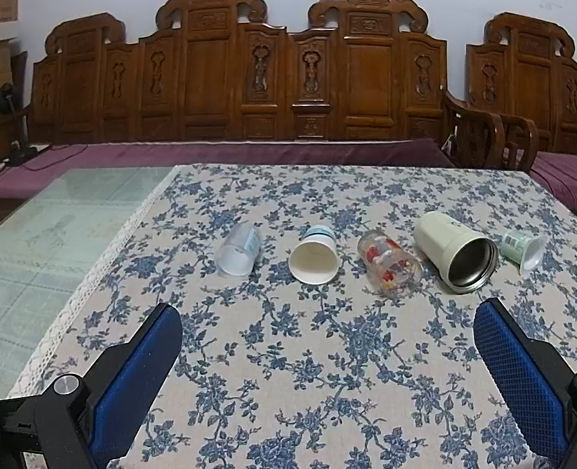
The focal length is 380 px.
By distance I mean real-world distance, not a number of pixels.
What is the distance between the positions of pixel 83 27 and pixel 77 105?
40.5cm

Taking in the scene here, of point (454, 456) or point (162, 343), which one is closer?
point (162, 343)

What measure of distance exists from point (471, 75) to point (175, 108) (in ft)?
4.428

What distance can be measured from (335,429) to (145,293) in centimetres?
33.4

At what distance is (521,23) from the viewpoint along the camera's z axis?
127.8 centimetres

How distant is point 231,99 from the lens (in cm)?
154.6

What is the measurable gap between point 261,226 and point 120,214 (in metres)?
0.318

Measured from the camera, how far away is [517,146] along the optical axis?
1024 mm

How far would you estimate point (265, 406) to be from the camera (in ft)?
1.201

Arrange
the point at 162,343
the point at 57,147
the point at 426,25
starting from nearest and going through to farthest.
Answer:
the point at 162,343
the point at 426,25
the point at 57,147

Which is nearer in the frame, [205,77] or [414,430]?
[414,430]

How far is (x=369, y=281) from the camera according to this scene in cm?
54.8

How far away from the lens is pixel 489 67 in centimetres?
139.3

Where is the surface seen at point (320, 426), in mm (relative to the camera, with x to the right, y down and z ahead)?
(27, 194, 342)

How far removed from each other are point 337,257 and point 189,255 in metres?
0.252

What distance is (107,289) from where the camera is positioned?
1.743ft

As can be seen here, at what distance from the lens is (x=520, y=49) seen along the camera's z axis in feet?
4.369

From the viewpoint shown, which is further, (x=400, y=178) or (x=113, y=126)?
(x=113, y=126)

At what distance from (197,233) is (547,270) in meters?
0.629

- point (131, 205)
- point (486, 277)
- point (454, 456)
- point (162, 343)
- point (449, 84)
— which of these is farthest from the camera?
point (449, 84)

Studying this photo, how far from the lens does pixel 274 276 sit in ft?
1.854

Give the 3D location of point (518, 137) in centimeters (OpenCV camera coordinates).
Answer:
(74.2, -30.3, 101.7)

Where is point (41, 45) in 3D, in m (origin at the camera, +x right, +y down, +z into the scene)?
(-1.413, -0.988, 1.552)
